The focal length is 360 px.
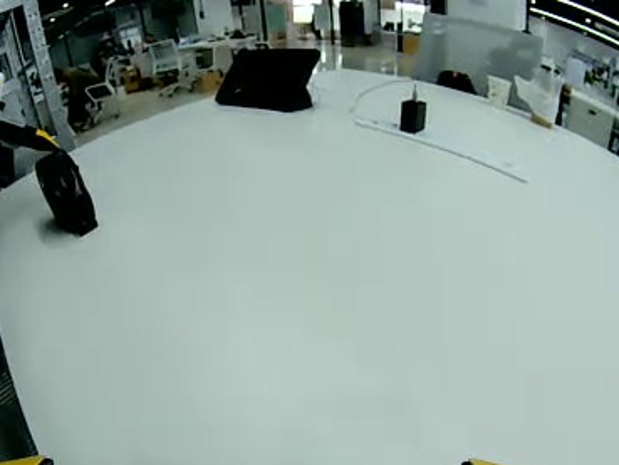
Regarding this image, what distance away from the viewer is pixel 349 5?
4919 millimetres

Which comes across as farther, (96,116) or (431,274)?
(96,116)

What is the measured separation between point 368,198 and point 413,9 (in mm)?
5922

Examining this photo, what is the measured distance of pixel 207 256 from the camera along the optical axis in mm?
294

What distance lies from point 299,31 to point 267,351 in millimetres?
5903

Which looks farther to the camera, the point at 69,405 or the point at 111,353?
the point at 111,353

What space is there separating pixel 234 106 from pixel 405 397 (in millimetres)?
664

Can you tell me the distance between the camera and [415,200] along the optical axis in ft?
1.23

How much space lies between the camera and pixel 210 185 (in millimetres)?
398

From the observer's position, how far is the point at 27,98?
35.19 inches

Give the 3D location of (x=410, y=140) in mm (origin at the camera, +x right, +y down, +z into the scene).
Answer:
(158, -145, 526)

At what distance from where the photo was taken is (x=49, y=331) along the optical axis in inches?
8.57

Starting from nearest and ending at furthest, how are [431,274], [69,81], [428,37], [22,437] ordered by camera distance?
[22,437] → [431,274] → [428,37] → [69,81]

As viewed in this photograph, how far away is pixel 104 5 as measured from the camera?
4.10m

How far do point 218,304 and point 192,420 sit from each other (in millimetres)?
92

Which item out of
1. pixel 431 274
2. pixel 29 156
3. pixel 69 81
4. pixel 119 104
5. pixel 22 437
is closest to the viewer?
pixel 22 437

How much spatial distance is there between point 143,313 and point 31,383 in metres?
0.10

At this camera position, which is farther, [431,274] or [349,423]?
[431,274]

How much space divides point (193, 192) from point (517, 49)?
1164 mm

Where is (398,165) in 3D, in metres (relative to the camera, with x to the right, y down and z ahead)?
(0.115, -0.088, 0.445)

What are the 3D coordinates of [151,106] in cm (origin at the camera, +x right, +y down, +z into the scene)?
(-164.7, -143.4, 343.9)

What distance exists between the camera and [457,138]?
55.4 cm

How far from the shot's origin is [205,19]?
4903mm
